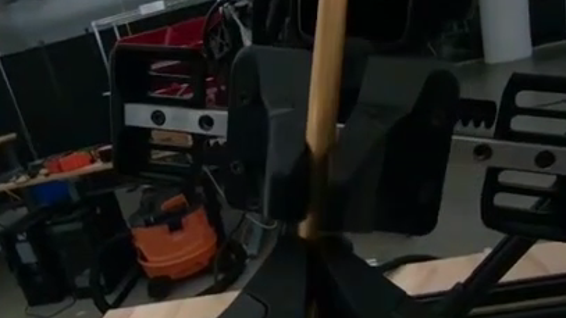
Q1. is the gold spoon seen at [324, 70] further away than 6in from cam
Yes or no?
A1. no

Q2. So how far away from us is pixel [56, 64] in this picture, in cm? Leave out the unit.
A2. 415

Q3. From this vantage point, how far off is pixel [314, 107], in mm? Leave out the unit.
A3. 104

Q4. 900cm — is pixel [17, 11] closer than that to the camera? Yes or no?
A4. yes

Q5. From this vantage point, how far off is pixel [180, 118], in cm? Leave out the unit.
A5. 19

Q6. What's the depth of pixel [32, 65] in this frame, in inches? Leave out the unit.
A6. 163

